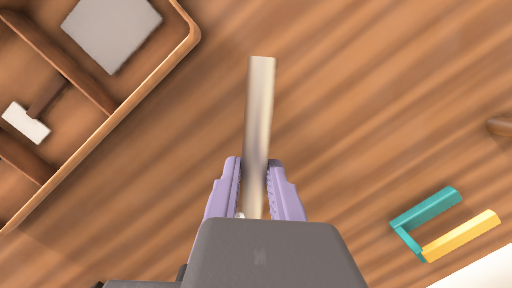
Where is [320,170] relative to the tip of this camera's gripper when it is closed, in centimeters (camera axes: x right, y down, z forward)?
(8.2, 1.5, 10.0)

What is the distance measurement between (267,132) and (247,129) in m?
0.013

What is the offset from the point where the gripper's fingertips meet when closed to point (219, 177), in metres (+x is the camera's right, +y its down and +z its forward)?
(-0.044, 0.024, 0.101)

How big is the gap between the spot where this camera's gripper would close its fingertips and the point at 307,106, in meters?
0.113

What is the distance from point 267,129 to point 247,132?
13 millimetres

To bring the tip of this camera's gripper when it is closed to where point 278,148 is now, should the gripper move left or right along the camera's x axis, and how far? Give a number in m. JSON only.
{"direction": "right", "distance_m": 0.029}

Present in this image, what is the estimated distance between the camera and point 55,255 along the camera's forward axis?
305 mm

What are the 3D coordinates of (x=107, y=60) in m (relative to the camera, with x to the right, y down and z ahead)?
(-0.148, -0.083, 0.214)

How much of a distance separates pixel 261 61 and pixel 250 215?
10.8cm

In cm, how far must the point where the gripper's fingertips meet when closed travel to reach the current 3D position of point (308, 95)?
11.7

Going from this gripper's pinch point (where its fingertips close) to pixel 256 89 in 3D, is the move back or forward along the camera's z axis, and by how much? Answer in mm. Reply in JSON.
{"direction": "back", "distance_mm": 36}

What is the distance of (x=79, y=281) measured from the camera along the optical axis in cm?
32.2

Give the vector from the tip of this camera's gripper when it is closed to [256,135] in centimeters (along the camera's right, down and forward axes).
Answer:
(0.2, -2.4, -2.7)

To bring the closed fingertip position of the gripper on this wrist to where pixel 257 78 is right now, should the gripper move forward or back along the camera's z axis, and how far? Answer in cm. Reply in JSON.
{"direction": "back", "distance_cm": 3.8}

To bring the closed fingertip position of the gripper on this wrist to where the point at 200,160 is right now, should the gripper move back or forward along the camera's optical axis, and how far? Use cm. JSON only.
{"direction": "forward", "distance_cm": 9.3}

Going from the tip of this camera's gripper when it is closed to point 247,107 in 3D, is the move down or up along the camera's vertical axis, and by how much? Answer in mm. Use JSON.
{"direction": "up", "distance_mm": 42}

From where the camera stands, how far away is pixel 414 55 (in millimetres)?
226

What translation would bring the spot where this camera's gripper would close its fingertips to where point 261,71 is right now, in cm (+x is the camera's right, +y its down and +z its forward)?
(0.5, -6.1, -4.0)

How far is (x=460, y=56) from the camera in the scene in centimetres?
22.7

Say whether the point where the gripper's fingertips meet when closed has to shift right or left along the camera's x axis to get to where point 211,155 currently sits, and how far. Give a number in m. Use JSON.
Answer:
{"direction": "left", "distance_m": 0.052}
